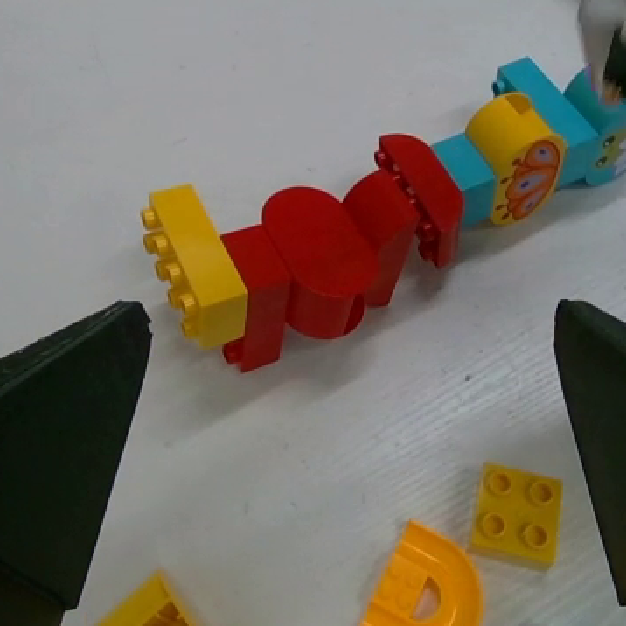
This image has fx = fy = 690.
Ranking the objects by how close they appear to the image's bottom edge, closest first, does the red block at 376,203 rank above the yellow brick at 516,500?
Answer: no
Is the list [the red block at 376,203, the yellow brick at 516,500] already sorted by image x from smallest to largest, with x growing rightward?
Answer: yes
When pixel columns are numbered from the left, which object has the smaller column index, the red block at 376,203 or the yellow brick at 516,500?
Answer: the red block
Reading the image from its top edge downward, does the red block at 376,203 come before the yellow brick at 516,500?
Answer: yes
